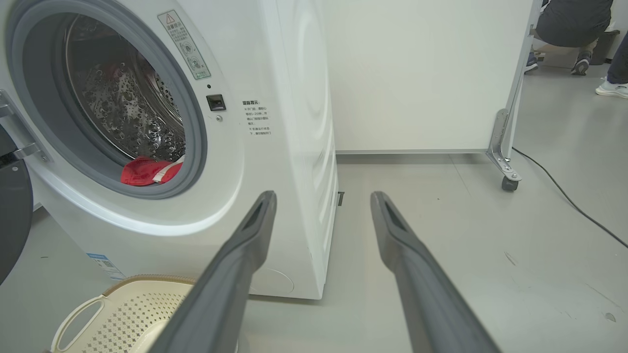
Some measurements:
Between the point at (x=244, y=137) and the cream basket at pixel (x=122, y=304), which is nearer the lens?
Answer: the point at (x=244, y=137)
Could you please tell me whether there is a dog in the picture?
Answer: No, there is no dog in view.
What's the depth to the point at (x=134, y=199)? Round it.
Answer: about 17 inches
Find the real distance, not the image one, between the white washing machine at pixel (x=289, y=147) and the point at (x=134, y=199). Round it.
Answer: about 13 inches
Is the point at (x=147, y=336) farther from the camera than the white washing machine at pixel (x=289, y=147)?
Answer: yes
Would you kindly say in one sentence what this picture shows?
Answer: It shows a robot gripper's view of an open front-loading washing machine with a piece of red and white fabric inside and a basket below.
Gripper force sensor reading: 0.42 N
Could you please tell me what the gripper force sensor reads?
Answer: 0.42 N
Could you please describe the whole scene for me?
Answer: A white front-loading washing machine stands with its door open, and a red and white cloth lies at the edge of its drum. A cream plastic basket sits on the floor in front of it, and two grey gripper fingers reach in from the bottom of the view. Behind them are a white panel on a wheeled stand, a dark cable on the pale floor, and parts of people in the top right corner.
